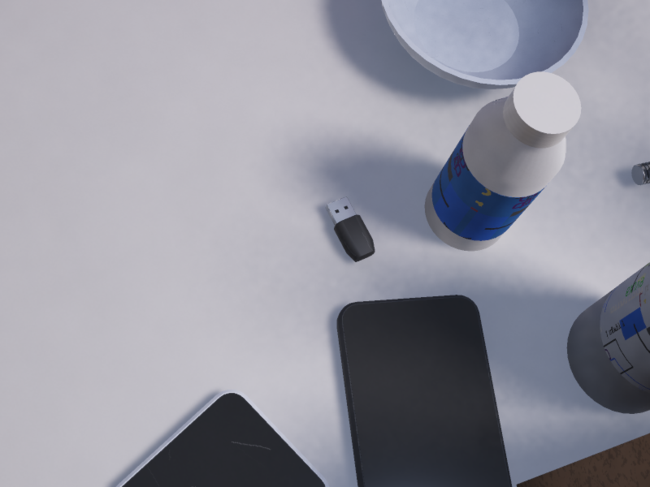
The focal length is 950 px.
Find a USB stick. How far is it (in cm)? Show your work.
Pixel: (350, 230)
Edges: (335, 200), (365, 257)
Size in the image = √((365 - 335)² + (257 - 200)²) = 64 px
Real size ≈ 3.4 cm
Distance = focal length · real size / size in the image = 950 · 3.4 / 64 = 50.5 cm
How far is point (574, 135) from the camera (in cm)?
53.4
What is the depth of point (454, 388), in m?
0.459
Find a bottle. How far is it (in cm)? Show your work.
Pixel: (503, 162)
Edges: (467, 129), (540, 192)
Size in the image = √((540 - 467)² + (192 - 129)²) = 96 px
Real size ≈ 4.4 cm
Distance = focal length · real size / size in the image = 950 · 4.4 / 96 = 43.5 cm
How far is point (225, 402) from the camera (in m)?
0.439
